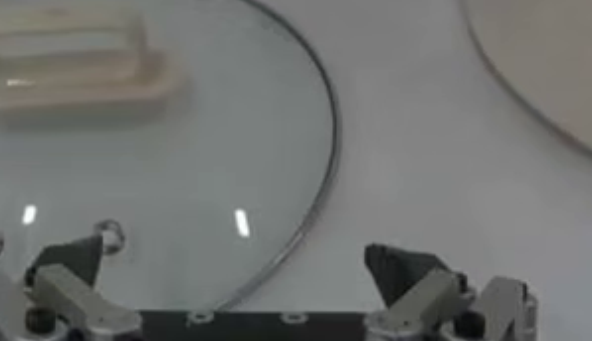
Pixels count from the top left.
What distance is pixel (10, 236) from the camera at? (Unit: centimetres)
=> Maybe 28cm.
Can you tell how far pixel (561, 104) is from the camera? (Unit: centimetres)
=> Its depth is about 33cm.
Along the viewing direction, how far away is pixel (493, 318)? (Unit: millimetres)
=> I'd estimate 169mm.
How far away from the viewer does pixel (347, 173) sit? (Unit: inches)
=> 13in, roughly.
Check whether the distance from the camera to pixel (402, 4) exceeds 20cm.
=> Yes
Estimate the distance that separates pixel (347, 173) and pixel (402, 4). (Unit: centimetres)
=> Estimated: 14cm.
